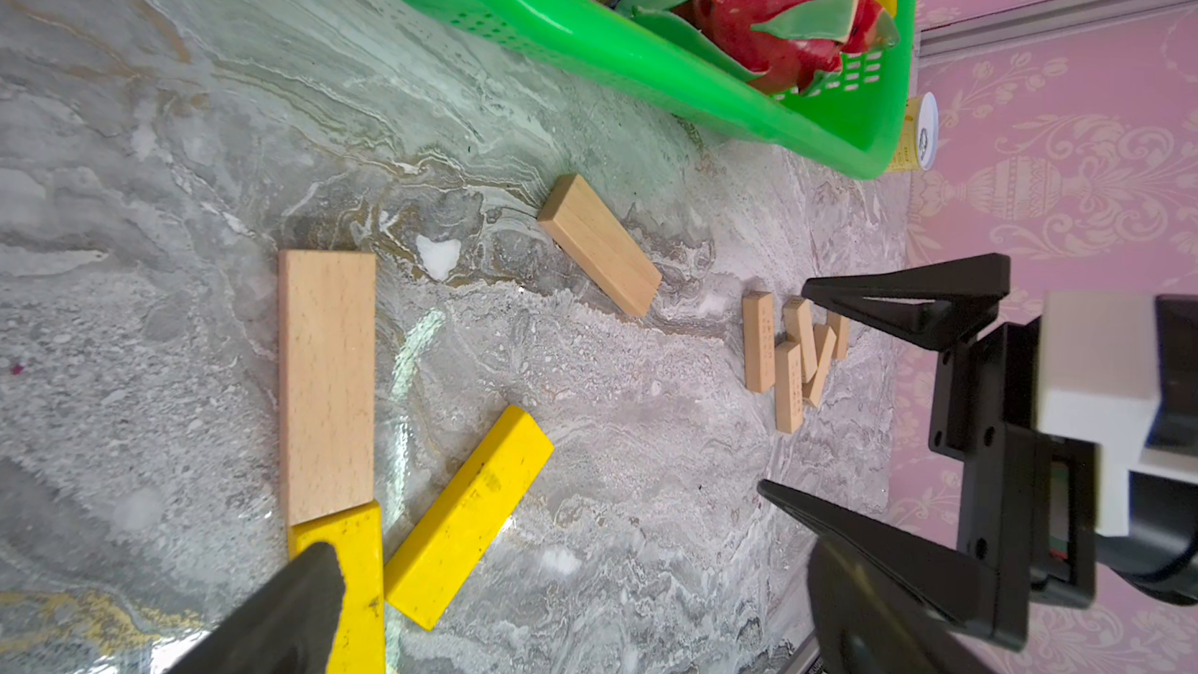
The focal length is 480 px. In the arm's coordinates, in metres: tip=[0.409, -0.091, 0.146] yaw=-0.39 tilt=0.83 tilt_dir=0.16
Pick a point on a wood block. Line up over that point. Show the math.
Wood block: pixel (578, 220)
Going straight down, the gripper lands at: (364, 413)
Gap right in the image ≈ 0.109 m
Gap up in the image ≈ 0.070 m
Image right, in the arm's axes = (cos(yaw), sin(yaw)) = (cos(-0.39), sin(-0.39)) = (0.925, -0.380)
Image up, in the arm's axes = (-sin(yaw), cos(yaw)) = (0.380, 0.925)
Move = gap right × image right + gap up × image up = 0.109 × (0.925, -0.380) + 0.070 × (0.380, 0.925) = (0.127, 0.023) m
Goal = tip + move = (0.409, -0.091) + (0.127, 0.023) = (0.536, -0.068) m
Length of the move = √(0.127² + 0.023²) = 0.129 m
Lined up already (within 0.02 m)? 0.129 ≥ 0.02, so no
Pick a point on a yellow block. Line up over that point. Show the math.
Yellow block: pixel (444, 547)
Going straight down, the gripper lands at: (364, 413)
Gap right in the image ≈ 0.032 m
Gap up in the image ≈ -0.064 m
Image right, in the arm's axes = (cos(yaw), sin(yaw)) = (cos(-0.39), sin(-0.39)) = (0.925, -0.380)
Image up, in the arm's axes = (-sin(yaw), cos(yaw)) = (0.380, 0.925)
Move = gap right × image right + gap up × image up = 0.032 × (0.925, -0.380) + (-0.064) × (0.380, 0.925) = (0.005, -0.071) m
Goal = tip + move = (0.409, -0.091) + (0.005, -0.071) = (0.414, -0.162) m
Length of the move = √(0.005² + (-0.071)²) = 0.071 m
Lined up already (within 0.02 m)? 0.071 ≥ 0.02, so no
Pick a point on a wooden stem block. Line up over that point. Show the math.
Wooden stem block: pixel (760, 328)
Going straight down, the gripper lands at: (364, 413)
Gap right in the image ≈ 0.310 m
Gap up in the image ≈ -0.005 m, after correcting for the viewing angle (in raw pixels, the point is above the landing spot)
Image right, in the arm's axes = (cos(yaw), sin(yaw)) = (cos(-0.39), sin(-0.39)) = (0.925, -0.380)
Image up, in the arm's axes = (-sin(yaw), cos(yaw)) = (0.380, 0.925)
Move = gap right × image right + gap up × image up = 0.310 × (0.925, -0.380) + (-0.005) × (0.380, 0.925) = (0.285, -0.122) m
Goal = tip + move = (0.409, -0.091) + (0.285, -0.122) = (0.694, -0.213) m
Length of the move = √(0.285² + (-0.122)²) = 0.310 m
Lined up already (within 0.02 m)? 0.310 ≥ 0.02, so no
